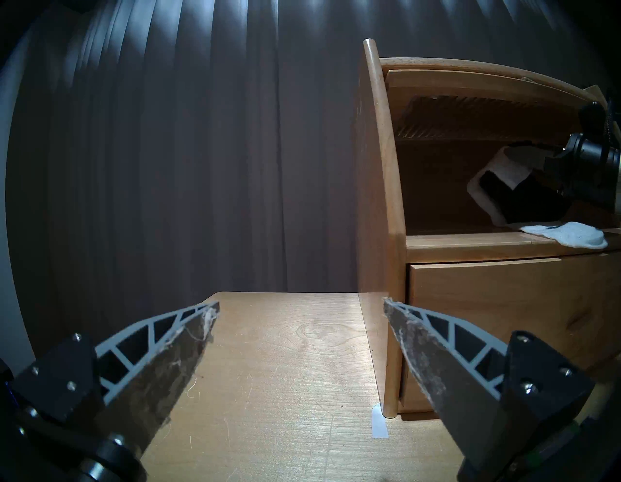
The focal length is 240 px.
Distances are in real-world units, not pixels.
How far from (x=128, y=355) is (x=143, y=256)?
1398 mm

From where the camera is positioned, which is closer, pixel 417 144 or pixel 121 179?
pixel 417 144

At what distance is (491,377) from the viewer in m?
0.059

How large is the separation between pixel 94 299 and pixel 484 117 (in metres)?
1.976

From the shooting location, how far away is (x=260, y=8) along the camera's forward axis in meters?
0.985

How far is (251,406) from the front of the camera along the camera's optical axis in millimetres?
235

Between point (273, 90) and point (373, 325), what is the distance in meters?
1.111

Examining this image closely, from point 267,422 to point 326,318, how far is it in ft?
0.773

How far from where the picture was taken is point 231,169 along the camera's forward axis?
3.551ft

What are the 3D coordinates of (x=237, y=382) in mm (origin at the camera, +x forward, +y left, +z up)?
(274, 86, -175)

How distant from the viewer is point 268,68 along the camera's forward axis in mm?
1016

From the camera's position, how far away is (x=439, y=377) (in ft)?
0.223

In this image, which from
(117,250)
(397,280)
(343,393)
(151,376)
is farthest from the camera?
(117,250)

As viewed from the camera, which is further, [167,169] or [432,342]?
[167,169]

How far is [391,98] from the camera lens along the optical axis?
9.49 inches

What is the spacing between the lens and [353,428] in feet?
0.656

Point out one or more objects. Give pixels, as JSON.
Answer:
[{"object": "white sock", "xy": [572, 234]}, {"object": "black sock", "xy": [497, 197]}]

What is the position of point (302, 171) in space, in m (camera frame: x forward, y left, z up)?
(1.056, 0.019, 0.308)
